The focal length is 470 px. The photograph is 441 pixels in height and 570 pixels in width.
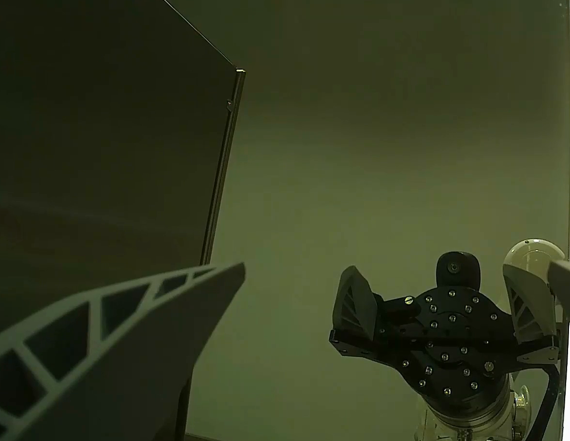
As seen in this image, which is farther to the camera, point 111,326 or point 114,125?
point 114,125

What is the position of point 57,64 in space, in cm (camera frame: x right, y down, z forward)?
(-24.9, -16.2, 51.2)

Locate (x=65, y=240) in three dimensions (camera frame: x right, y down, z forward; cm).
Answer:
(-23.6, 2.4, 53.9)

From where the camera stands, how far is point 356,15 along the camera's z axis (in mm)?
1527

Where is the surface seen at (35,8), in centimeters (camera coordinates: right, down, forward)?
(-26.8, -21.3, 48.2)

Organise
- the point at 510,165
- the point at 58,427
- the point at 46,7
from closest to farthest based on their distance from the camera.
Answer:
1. the point at 58,427
2. the point at 46,7
3. the point at 510,165

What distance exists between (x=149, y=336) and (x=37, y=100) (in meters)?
0.495

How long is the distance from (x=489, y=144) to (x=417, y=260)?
0.417 metres

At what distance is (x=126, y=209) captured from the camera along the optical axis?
60.1 centimetres

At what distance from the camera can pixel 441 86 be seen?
140.1 centimetres

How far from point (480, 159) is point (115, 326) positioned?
4.586 ft

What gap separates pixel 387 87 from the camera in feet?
4.799

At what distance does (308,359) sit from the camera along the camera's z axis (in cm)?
143.1

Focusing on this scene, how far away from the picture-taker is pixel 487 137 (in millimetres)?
1328

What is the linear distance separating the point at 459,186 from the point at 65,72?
1118 millimetres

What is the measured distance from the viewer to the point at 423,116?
1.412 meters

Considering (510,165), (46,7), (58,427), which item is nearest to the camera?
(58,427)

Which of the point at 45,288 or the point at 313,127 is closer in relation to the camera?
the point at 45,288

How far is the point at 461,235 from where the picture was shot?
1.322m

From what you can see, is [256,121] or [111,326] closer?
[111,326]

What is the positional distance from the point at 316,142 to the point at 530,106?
692 mm

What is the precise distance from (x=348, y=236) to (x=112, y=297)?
4.517 feet

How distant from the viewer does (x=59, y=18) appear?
1.657ft
